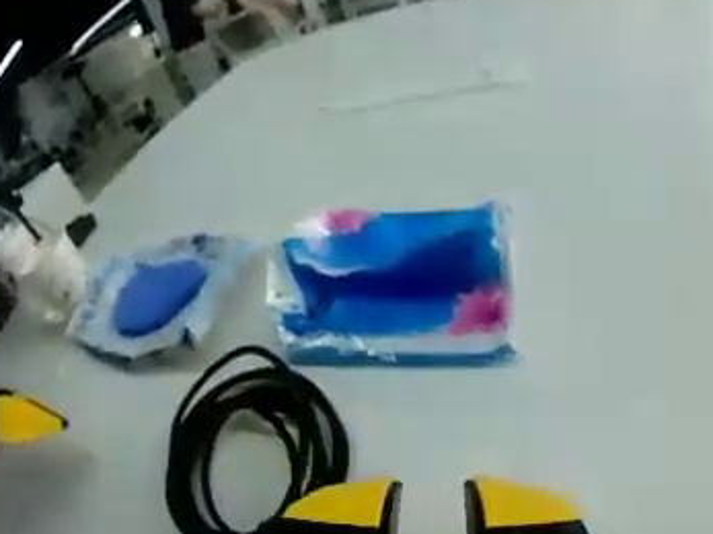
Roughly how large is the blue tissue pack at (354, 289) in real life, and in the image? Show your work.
Actual size: about 13.2 cm
Endpoints: (267, 293), (508, 283)
Apparent size = sqrt((508 - 267)^2 + (293 - 283)^2) = 241 px
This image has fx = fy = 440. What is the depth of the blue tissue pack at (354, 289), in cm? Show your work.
Distance = focal length * actual size / apparent size = 440 * 13.2 / 241 = 24.1 cm
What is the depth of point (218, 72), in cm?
292.1
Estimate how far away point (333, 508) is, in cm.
8.1
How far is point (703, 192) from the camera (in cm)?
22.7
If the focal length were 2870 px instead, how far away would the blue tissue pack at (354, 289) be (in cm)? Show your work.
Distance = focal length * actual size / apparent size = 2870 * 13.2 / 241 = 157.2 cm
